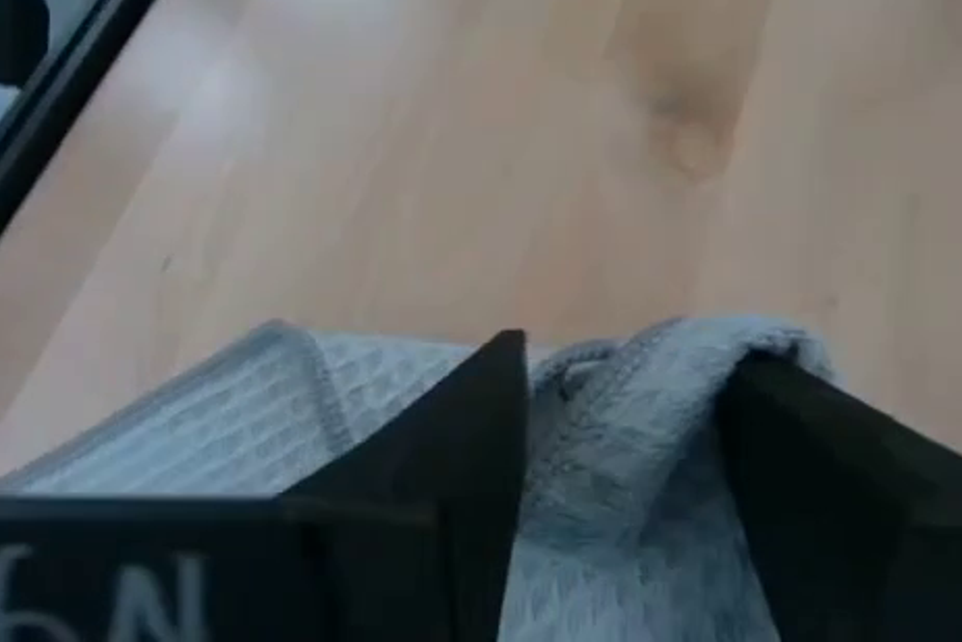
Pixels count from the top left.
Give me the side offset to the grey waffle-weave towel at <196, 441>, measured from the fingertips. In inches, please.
4.2in to the left
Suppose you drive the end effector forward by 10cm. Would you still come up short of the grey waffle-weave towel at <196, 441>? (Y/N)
N
